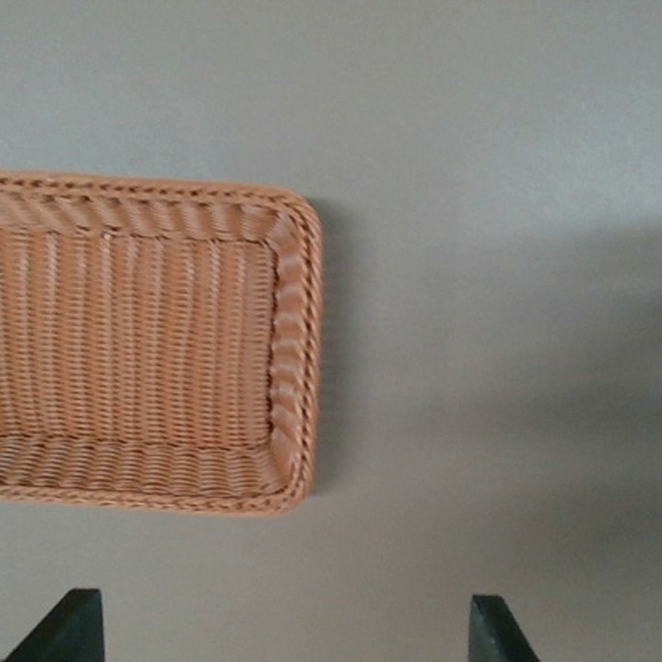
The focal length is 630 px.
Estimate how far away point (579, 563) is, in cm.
55.9
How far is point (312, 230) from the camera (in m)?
0.44
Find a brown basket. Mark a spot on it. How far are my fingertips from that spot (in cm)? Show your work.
Where the fingertips would meet: pixel (287, 627), depth: about 16.4 cm
Brown basket: pixel (69, 338), depth: about 51.1 cm
Ahead = object depth - fingertip depth = 51.1 - 16.4 = 34.7 cm
Right of the fingertips: about -20.1 cm
Down from the fingertips: about -10.7 cm
Distance = sqrt(ahead^2 + right^2 + down^2) = sqrt(34.7^2 + (-20.1)^2 + (-10.7)^2) = 41.5 cm
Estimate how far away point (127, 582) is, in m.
0.56
